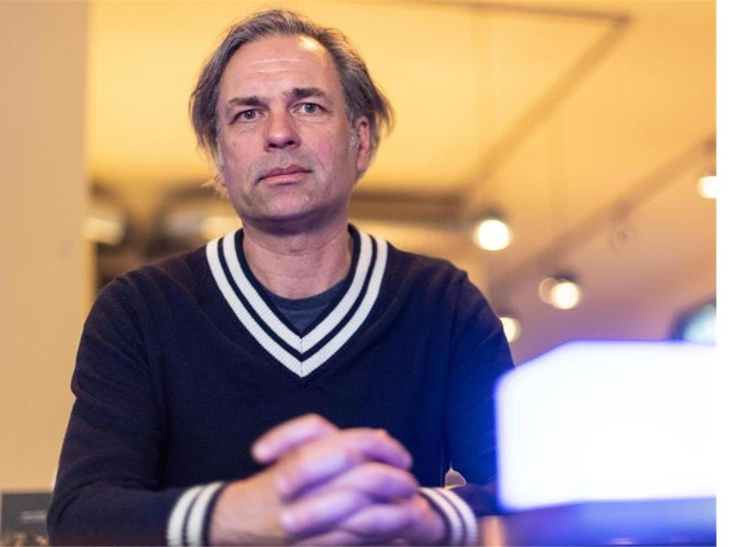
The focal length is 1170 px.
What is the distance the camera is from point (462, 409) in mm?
1585

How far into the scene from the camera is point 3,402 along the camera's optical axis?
3.16 metres

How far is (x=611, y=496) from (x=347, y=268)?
740 millimetres

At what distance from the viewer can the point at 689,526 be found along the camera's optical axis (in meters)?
1.01

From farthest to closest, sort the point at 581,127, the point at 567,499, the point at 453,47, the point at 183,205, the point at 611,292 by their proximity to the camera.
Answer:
the point at 611,292 > the point at 183,205 > the point at 581,127 > the point at 453,47 > the point at 567,499

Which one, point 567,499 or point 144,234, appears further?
point 144,234

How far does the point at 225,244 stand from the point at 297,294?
0.13 metres

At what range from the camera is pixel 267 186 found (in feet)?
5.04

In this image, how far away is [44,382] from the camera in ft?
10.4

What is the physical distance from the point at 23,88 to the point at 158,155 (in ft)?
13.0

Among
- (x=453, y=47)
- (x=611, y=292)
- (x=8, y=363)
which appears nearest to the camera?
(x=8, y=363)

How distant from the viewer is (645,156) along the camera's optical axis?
6.81 metres

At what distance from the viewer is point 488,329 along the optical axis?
163 cm

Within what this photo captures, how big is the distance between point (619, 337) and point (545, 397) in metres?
10.4

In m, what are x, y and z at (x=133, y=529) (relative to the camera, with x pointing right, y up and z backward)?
(-0.20, -0.22, -1.03)

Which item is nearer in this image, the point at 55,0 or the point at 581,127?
the point at 55,0

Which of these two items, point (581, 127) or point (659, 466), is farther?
point (581, 127)

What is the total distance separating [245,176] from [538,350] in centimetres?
991

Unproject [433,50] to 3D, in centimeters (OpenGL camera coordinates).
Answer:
(33, 105, -555)

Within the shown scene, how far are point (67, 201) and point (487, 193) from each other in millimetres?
4924

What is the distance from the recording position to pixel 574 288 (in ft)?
24.5

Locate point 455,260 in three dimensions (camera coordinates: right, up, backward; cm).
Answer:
(70, 10, -913)

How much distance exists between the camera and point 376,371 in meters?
1.58
